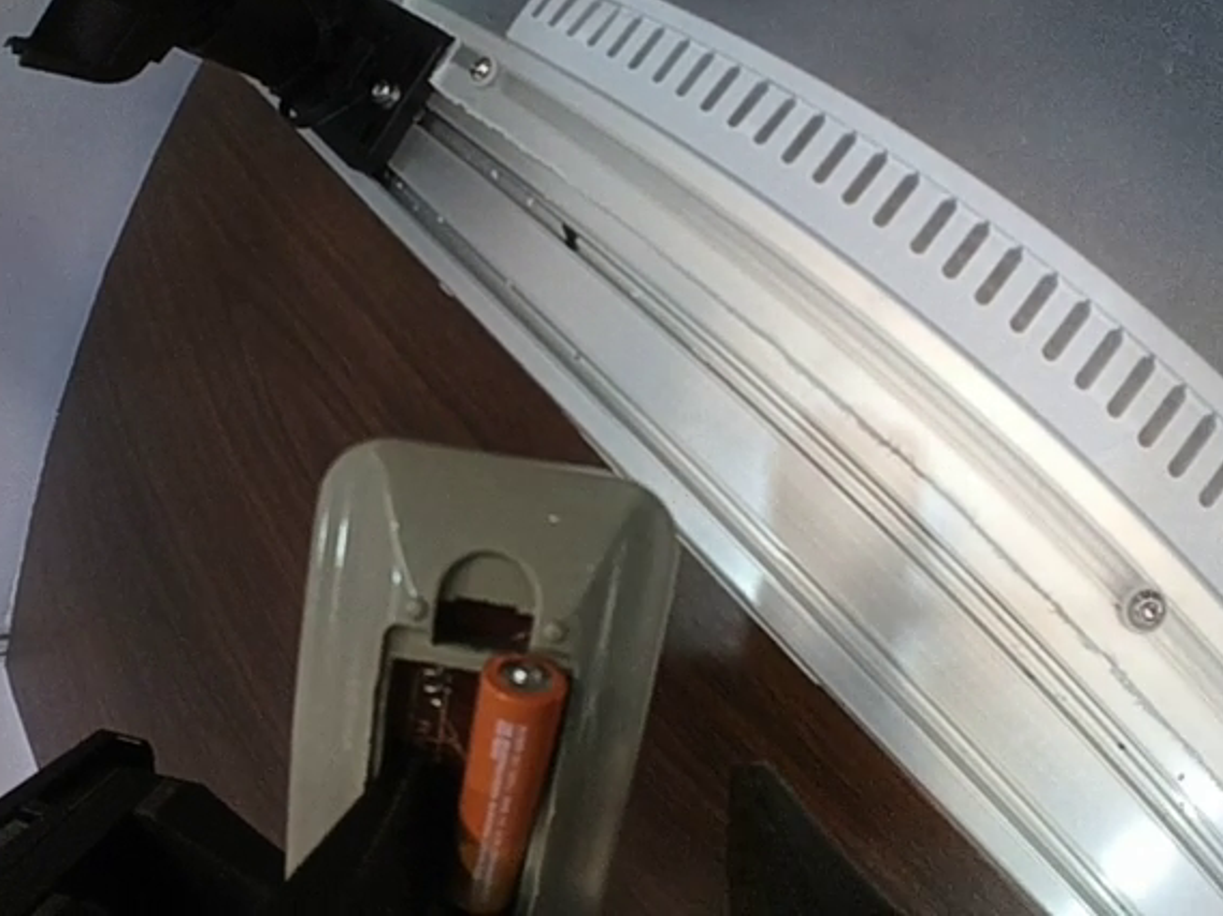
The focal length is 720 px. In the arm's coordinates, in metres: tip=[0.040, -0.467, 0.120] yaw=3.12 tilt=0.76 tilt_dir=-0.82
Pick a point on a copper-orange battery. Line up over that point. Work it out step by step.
Copper-orange battery: at (521, 699)
Where the gripper would land: (578, 796)
Gap right in the picture ~ 0.004 m
Gap up in the picture ~ 0.019 m
Picture right, in the arm's axes = (cos(yaw), sin(yaw)) = (cos(3.12), sin(3.12)) = (-1.000, 0.022)
Picture up, in the arm's axes = (-sin(yaw), cos(yaw)) = (-0.022, -1.000)
Move = gap right * picture right + gap up * picture up = 0.004 * (-1.000, 0.022) + 0.019 * (-0.022, -1.000) = (-0.004, -0.019) m
Target = tip + move = (0.040, -0.467) + (-0.004, -0.019) = (0.036, -0.486) m
Distance to move = sqrt((-0.004)**2 + (-0.019)**2) = 0.019 m
Lined up already (within 0.02 m)? 0.019 < 0.02, so yes
